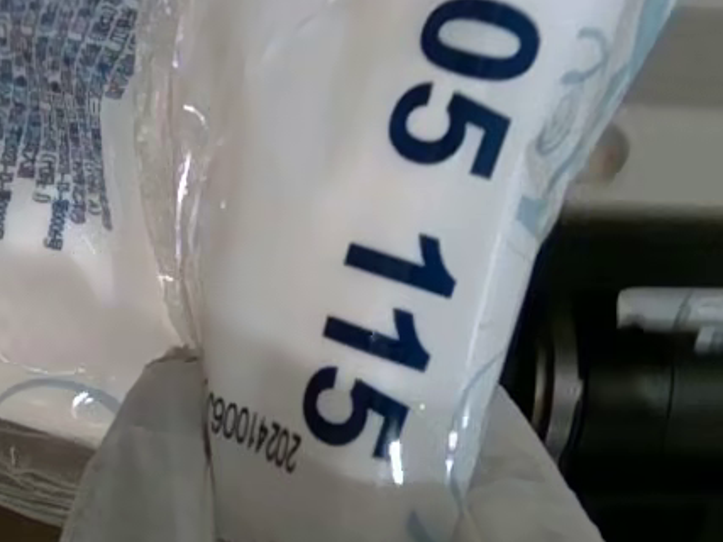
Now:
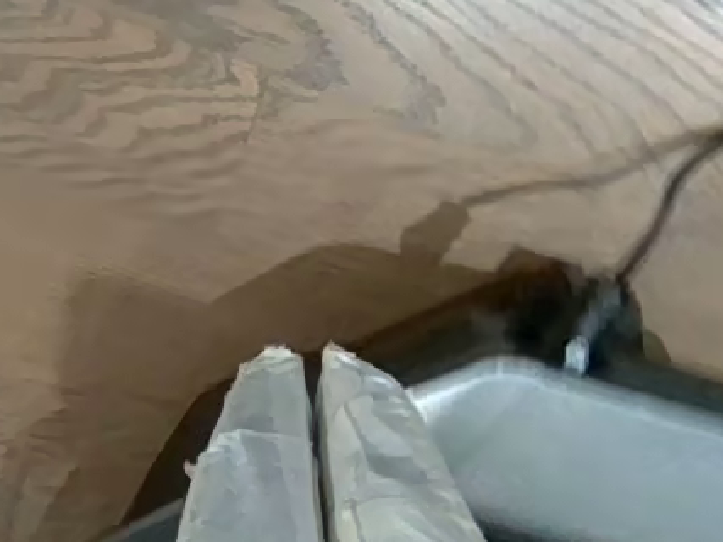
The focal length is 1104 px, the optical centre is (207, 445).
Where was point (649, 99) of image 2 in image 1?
out of view
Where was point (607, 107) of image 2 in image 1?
out of view
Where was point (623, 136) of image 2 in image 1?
out of view
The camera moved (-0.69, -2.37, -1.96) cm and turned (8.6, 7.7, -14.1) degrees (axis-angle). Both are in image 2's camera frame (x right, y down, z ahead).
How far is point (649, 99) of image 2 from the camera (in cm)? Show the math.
Match in image 1: out of view, so can't triangulate
Estimated depth ≈ 77.2 cm
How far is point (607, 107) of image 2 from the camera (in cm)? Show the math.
Match in image 1: out of view, so can't triangulate
Estimated depth ≈ 77.4 cm
